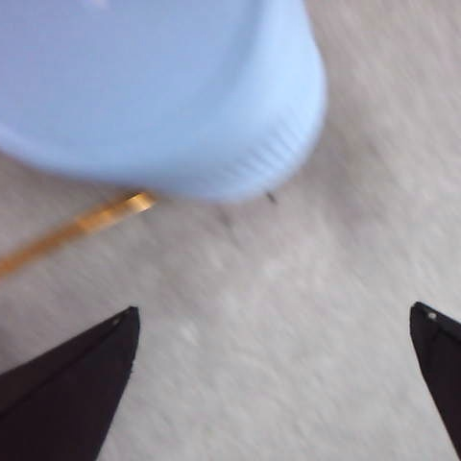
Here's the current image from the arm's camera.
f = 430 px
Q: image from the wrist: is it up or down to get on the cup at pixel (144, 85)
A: up
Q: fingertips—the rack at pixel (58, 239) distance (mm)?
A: 123 millimetres
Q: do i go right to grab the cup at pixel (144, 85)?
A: no
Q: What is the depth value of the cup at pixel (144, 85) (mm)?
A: 81 millimetres
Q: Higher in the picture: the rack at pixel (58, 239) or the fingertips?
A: the rack at pixel (58, 239)
